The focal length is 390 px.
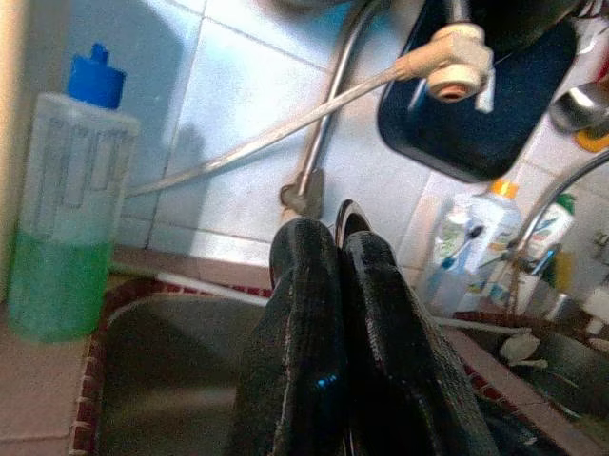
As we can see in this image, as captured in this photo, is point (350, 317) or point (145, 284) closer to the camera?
point (350, 317)

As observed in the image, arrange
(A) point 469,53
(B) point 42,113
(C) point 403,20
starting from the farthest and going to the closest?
(C) point 403,20, (A) point 469,53, (B) point 42,113

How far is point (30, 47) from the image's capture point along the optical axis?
220 mm

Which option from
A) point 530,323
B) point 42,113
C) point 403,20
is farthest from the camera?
point 530,323

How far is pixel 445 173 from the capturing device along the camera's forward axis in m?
0.596

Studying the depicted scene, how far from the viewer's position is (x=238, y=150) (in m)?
0.444

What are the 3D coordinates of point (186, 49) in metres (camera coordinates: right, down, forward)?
(-0.130, -0.190, 0.404)

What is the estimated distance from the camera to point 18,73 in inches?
8.60

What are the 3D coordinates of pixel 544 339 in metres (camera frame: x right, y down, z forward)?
(0.454, 0.216, 0.734)

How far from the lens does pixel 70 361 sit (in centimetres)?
26.6

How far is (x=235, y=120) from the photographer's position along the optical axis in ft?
1.475

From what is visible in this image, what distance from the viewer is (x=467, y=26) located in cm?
30.6

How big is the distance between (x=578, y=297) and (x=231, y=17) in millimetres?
827

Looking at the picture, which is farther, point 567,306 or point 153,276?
point 567,306

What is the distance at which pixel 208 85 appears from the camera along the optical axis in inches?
16.75

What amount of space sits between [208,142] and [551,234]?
2.005ft

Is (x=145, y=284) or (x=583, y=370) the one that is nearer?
(x=145, y=284)

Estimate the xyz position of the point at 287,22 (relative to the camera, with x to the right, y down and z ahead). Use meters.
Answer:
(-0.025, -0.235, 0.434)

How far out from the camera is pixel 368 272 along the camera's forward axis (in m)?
0.075

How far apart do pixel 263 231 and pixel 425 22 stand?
0.333 metres

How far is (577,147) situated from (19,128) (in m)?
0.830

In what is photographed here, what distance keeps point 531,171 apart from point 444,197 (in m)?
0.192

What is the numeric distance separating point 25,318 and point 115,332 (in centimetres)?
9.3
